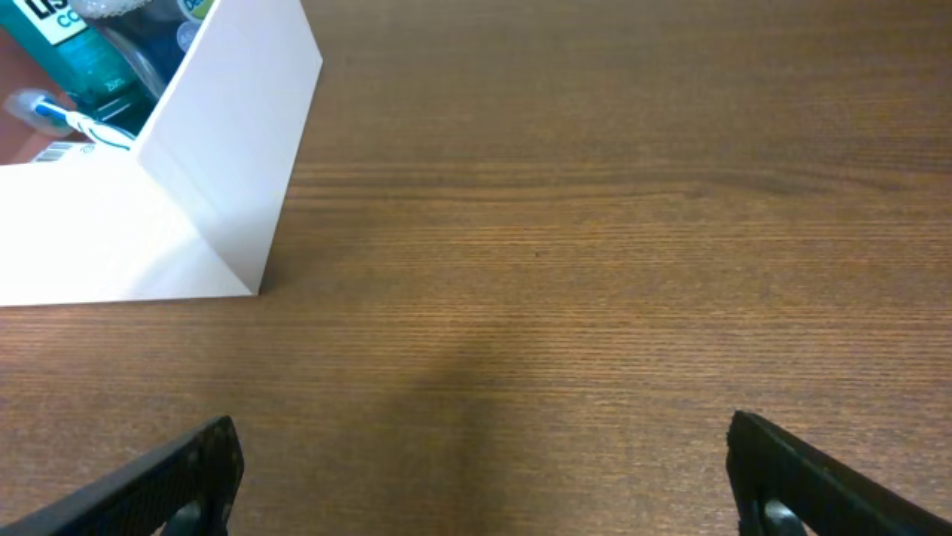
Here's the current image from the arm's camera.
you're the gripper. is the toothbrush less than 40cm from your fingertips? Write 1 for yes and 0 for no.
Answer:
1
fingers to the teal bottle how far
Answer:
29.3cm
